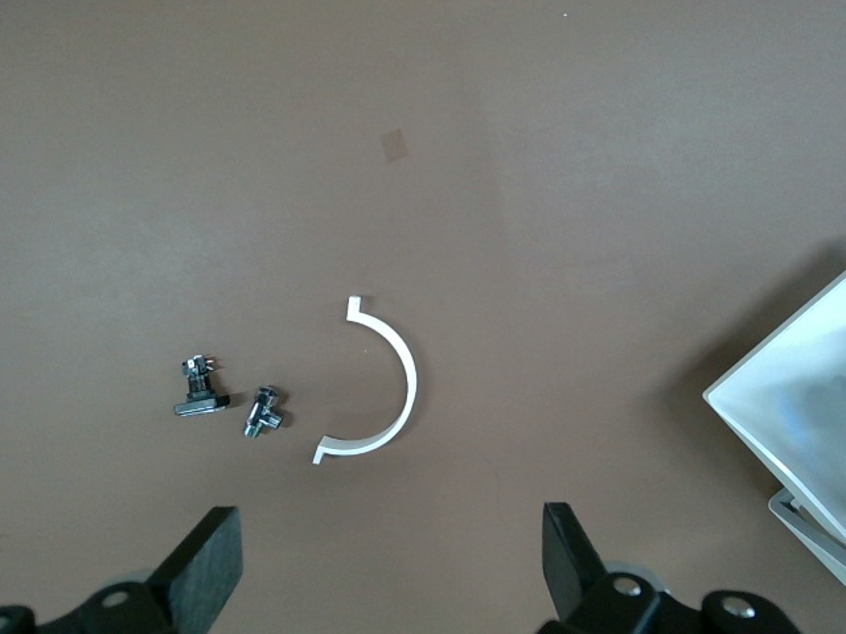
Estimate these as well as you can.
### How far is the white curved strip @ <410, 381> in front of your fingers, counting only the gripper's forward direction in millimeters? Answer in JSON.
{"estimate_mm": 398}

